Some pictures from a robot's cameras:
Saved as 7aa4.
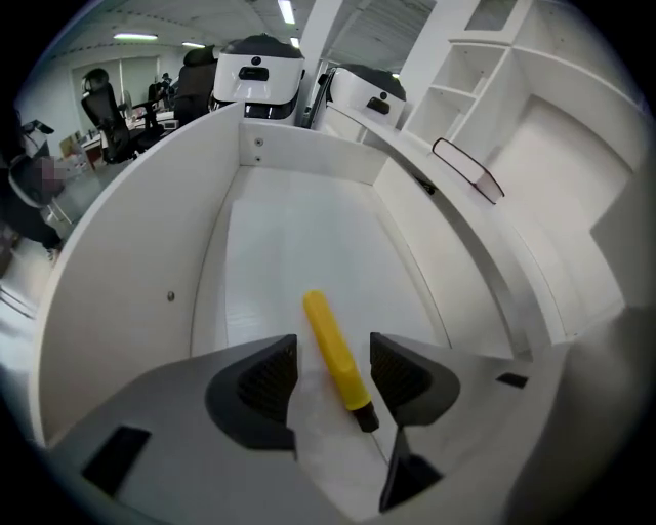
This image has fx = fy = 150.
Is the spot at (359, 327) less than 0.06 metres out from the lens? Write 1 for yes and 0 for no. 0
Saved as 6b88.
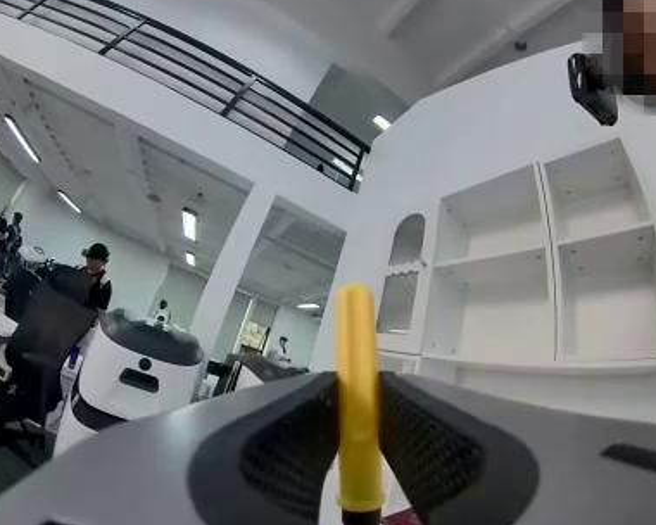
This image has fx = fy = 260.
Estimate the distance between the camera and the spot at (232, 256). That's 1.927 metres.
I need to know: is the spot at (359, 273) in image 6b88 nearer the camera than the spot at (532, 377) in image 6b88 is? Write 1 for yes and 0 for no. 0
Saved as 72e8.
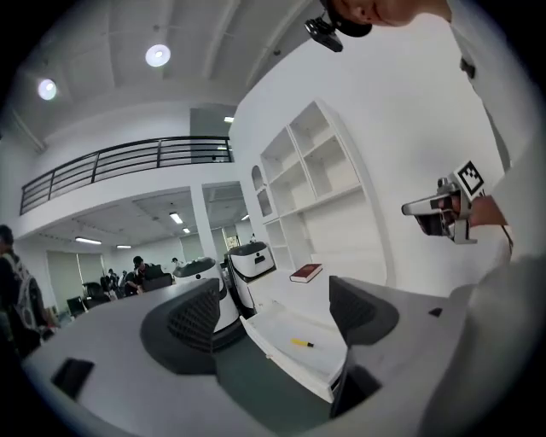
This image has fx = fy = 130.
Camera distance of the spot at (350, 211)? Depth: 0.878 metres.
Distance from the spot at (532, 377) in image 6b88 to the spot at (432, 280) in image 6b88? The distance is about 0.484 metres.
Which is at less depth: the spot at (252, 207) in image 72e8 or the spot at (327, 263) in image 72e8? That would be the spot at (327, 263) in image 72e8.
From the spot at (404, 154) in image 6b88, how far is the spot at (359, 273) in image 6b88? I'd say 1.105 metres.
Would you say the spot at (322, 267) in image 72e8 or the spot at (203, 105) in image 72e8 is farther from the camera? That would be the spot at (203, 105) in image 72e8.
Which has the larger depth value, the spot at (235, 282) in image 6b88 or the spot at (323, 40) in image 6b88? The spot at (323, 40) in image 6b88 is farther.
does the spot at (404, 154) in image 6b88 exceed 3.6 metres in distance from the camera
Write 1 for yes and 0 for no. 0
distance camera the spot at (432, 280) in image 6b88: 0.874 metres.
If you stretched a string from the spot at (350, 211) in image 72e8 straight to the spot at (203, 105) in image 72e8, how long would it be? 4.410 metres
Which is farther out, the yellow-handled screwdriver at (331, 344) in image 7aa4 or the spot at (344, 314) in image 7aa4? That would be the spot at (344, 314) in image 7aa4.
